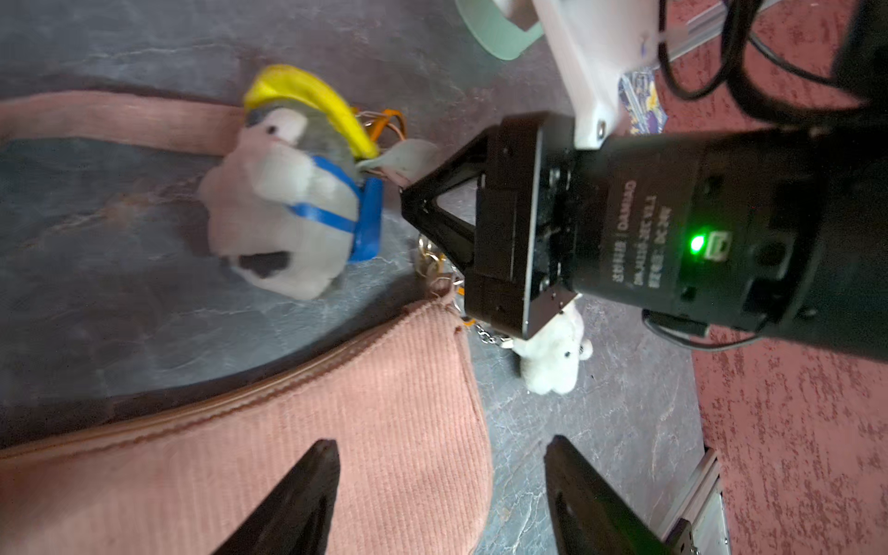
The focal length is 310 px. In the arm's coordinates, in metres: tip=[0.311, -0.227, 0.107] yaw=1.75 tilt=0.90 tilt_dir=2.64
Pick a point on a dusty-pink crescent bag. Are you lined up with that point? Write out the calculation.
Dusty-pink crescent bag: pixel (336, 412)
Spot straight below the gripper: (341, 408)
Offset right in the image ~ -0.003 m
Offset up in the image ~ -0.001 m
Image right, in the arm's axes = (cos(yaw), sin(yaw)) = (cos(1.75), sin(1.75)) = (-0.178, 0.984)
Image up, in the arm's axes = (-sin(yaw), cos(yaw)) = (-0.984, -0.178)
Move = offset right * image right + offset up * image up = -0.003 * (-0.178, 0.984) + (-0.001) * (-0.984, -0.178) = (0.002, -0.003) m
Goal = tip + move = (0.311, -0.227) + (0.002, -0.003) = (0.313, -0.230) m
Distance to move = sqrt(0.002**2 + (-0.003)**2) = 0.004 m
Lined up (within 0.02 m)? 0.004 < 0.02, so yes
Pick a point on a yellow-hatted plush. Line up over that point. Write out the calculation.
Yellow-hatted plush: pixel (283, 193)
Spot straight below the gripper: (341, 408)
Offset right in the image ~ -0.043 m
Offset up in the image ~ 0.080 m
Image right, in the arm's axes = (cos(yaw), sin(yaw)) = (cos(1.75), sin(1.75)) = (-0.178, 0.984)
Image up, in the arm's axes = (-sin(yaw), cos(yaw)) = (-0.984, -0.178)
Move = offset right * image right + offset up * image up = -0.043 * (-0.178, 0.984) + 0.080 * (-0.984, -0.178) = (-0.071, -0.057) m
Goal = tip + move = (0.311, -0.227) + (-0.071, -0.057) = (0.240, -0.284) m
Distance to move = sqrt((-0.071)**2 + (-0.057)**2) = 0.091 m
Lined up to begin with (within 0.02 m)? 0.091 >= 0.02, so no
